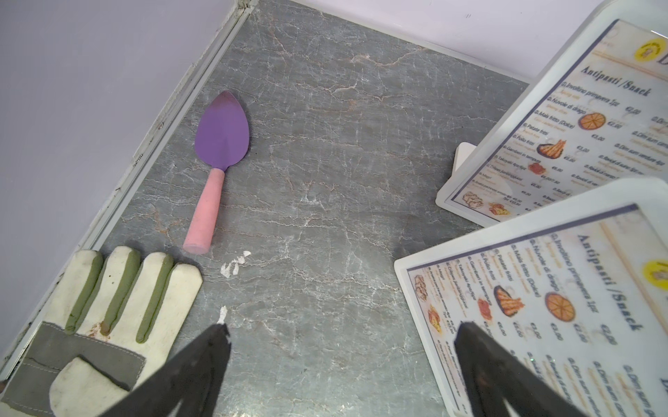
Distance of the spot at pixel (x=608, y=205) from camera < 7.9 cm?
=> No.
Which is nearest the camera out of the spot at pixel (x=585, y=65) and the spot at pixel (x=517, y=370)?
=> The spot at pixel (x=517, y=370).
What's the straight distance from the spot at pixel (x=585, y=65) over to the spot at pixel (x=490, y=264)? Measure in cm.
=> 15.5 cm.
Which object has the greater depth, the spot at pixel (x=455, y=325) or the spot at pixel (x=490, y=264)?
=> The spot at pixel (x=455, y=325).
